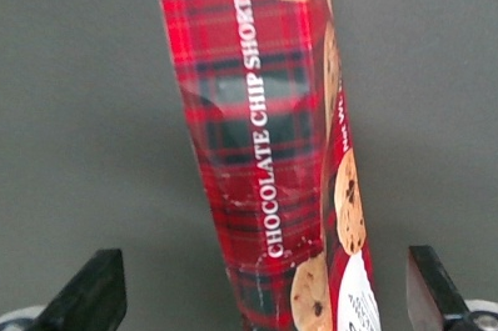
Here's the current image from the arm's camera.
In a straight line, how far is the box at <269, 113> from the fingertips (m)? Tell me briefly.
The distance separating the box at <269, 113> from the fingertips is 0.066 meters.

